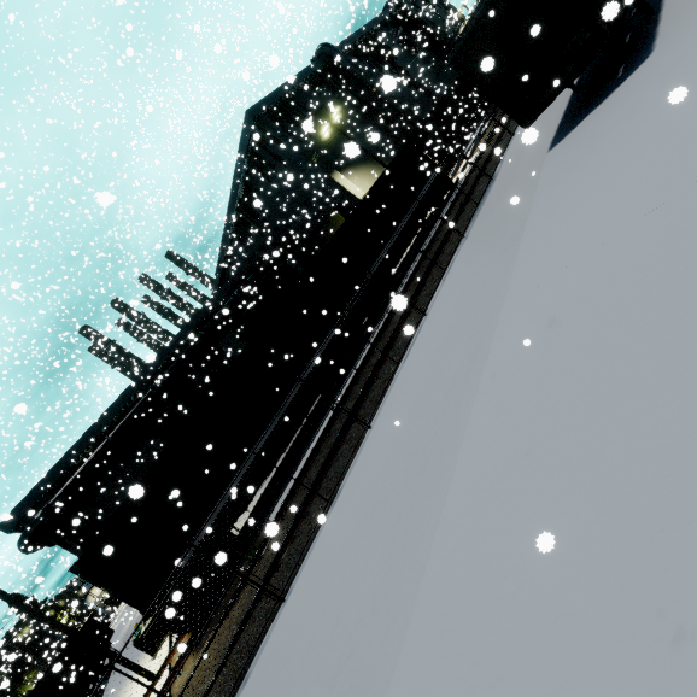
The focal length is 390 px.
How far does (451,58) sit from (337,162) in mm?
22806

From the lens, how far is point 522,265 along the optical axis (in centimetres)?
735

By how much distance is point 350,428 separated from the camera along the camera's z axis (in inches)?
424

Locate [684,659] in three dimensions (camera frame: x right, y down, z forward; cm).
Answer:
(181, 167, 210)

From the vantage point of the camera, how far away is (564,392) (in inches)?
164

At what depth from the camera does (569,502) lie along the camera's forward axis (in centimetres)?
329

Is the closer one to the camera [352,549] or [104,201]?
[104,201]

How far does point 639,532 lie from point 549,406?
66.8 inches

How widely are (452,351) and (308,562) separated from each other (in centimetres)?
538

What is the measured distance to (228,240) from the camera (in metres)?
42.4

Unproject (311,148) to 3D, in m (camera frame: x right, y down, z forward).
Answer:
(-3.06, -16.45, 31.81)

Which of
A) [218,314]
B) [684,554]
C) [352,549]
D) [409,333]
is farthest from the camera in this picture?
[218,314]

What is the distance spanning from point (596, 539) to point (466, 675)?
1529mm

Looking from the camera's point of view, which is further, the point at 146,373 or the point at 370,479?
the point at 146,373

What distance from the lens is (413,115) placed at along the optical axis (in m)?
36.1

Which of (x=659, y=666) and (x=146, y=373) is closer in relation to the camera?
(x=659, y=666)

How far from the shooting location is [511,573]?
3.34 metres

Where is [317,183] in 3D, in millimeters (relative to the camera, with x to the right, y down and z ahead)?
(-2622, -13879, 32541)

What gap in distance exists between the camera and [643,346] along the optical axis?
3.64 metres

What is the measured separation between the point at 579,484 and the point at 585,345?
1.74m

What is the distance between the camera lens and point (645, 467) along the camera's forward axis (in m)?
2.92

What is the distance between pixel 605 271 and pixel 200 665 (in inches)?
459

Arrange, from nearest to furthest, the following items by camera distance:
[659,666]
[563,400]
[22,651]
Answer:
[659,666] < [563,400] < [22,651]
